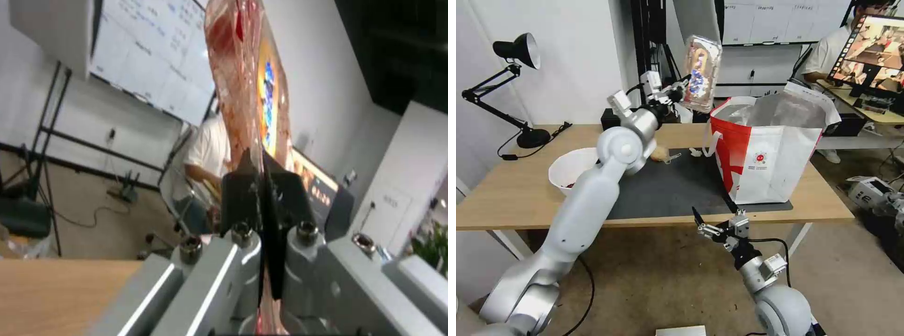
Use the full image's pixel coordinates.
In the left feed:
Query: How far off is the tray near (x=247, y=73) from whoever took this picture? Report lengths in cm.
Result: 13.8 cm
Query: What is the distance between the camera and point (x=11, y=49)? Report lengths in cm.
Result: 207.3 cm
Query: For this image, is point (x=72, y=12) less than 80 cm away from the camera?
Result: No
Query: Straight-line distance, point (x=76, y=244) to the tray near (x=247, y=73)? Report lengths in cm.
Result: 222.5 cm
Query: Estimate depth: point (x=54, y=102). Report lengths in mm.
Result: 2326 mm
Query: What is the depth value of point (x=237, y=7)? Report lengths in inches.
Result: 5.5 in
